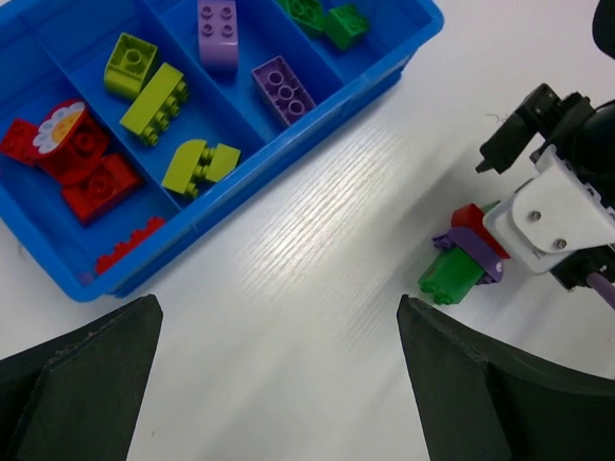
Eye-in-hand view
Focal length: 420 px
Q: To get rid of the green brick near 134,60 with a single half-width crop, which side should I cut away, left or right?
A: left
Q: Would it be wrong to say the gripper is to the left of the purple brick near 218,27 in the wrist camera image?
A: yes
